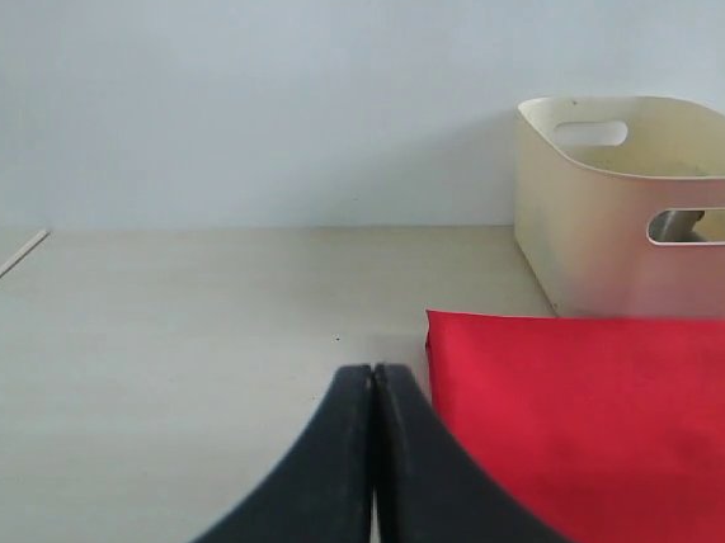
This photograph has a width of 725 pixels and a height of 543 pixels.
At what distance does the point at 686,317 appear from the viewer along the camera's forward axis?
1.642 feet

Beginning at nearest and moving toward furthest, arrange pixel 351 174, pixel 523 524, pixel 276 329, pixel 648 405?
1. pixel 523 524
2. pixel 648 405
3. pixel 276 329
4. pixel 351 174

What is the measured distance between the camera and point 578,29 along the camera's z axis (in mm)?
604

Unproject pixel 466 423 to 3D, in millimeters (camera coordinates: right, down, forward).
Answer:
(66, 96, 402)

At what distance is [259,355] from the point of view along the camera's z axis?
490mm

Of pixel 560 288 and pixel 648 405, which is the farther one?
pixel 560 288

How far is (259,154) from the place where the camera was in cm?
66.2

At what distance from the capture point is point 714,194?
43.9 cm

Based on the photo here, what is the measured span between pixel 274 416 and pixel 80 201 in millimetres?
397

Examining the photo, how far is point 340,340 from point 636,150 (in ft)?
1.273

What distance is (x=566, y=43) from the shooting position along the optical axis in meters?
0.610

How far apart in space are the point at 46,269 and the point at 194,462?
32.7 cm

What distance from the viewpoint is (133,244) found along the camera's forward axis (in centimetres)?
67.0

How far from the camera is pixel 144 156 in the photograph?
0.664 m

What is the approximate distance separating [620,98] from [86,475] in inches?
22.86

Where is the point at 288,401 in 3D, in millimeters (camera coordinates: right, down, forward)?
(-52, 91, 444)

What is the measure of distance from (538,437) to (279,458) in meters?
0.159

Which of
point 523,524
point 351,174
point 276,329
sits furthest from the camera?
point 351,174

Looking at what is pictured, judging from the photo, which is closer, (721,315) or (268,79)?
(721,315)

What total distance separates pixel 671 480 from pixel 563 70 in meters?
0.414

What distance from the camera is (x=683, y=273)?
18.83 inches

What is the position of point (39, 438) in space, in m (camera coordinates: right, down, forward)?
(-0.210, 0.108, 0.419)

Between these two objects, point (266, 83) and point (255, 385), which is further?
point (266, 83)
